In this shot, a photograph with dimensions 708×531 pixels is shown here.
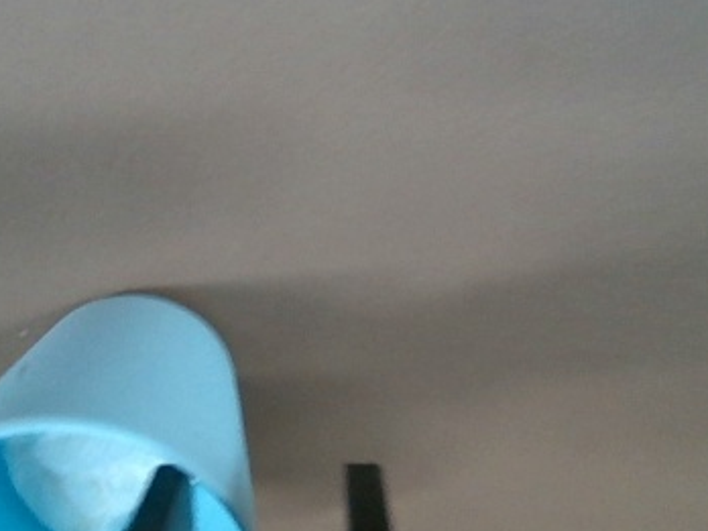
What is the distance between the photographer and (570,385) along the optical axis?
0.246 metres

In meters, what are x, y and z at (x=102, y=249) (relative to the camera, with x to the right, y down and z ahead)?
(-0.070, -0.005, 0.217)

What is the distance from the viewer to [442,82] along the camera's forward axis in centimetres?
20.9

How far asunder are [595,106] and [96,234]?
0.464 feet

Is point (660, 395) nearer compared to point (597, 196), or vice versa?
point (597, 196)

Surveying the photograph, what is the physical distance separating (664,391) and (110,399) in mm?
172

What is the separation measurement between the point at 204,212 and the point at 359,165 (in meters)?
0.045

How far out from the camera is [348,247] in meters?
0.224

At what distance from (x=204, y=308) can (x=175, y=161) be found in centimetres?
4.4

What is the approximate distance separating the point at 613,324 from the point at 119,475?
0.149 metres

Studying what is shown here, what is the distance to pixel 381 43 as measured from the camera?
8.03 inches

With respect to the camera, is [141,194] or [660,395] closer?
[141,194]

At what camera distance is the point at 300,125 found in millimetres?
210

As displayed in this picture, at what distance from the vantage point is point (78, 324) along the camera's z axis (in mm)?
201

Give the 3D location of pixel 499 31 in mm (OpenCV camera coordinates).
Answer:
(38, -62, 205)

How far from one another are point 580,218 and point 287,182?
0.084 metres

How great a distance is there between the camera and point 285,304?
0.750ft

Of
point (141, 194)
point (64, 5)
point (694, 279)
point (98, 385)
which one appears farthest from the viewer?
point (694, 279)

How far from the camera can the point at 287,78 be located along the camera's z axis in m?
0.205

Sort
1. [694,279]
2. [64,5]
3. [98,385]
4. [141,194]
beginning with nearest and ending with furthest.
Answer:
[98,385], [64,5], [141,194], [694,279]

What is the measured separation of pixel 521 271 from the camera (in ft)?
0.759

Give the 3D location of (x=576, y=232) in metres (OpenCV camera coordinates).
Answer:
(0.063, -0.010, 0.228)

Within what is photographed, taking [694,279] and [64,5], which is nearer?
[64,5]
